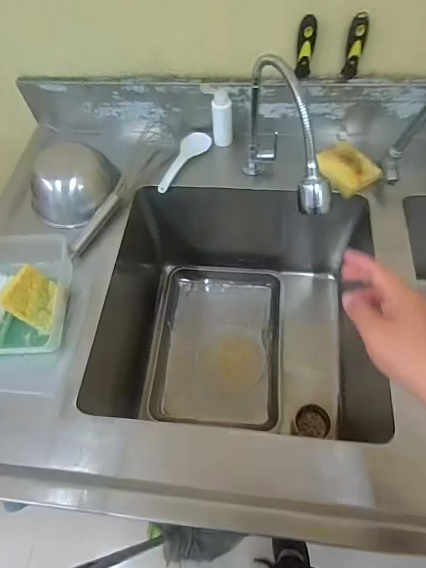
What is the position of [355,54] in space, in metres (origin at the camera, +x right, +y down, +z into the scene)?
(0.247, -0.400, 0.668)

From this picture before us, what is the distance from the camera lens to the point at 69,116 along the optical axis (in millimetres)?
856

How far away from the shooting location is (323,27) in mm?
687

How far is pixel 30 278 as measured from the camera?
0.632 meters

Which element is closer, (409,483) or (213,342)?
(409,483)

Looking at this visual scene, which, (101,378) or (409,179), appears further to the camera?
(409,179)

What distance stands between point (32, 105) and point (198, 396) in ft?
2.389

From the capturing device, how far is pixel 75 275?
2.233 feet

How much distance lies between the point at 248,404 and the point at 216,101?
623mm

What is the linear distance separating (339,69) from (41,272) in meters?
0.646

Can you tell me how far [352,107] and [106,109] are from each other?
50.7 cm

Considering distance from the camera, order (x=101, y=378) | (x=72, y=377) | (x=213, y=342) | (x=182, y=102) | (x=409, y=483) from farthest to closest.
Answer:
(x=213, y=342) → (x=182, y=102) → (x=101, y=378) → (x=72, y=377) → (x=409, y=483)

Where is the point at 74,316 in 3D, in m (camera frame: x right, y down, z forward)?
(-0.231, 0.054, 0.641)

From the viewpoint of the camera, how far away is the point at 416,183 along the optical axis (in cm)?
84.6

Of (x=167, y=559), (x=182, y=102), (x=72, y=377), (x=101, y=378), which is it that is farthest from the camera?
(x=167, y=559)

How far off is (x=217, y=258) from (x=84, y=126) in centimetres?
44.7

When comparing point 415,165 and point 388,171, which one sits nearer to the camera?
point 388,171

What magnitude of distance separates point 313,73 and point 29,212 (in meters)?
0.613

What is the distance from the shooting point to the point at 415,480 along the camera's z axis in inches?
18.19

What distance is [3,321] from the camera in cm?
61.7

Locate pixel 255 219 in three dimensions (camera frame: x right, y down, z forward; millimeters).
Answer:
(110, -166, 994)

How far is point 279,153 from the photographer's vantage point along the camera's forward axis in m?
0.809

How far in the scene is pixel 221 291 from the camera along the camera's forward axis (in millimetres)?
964
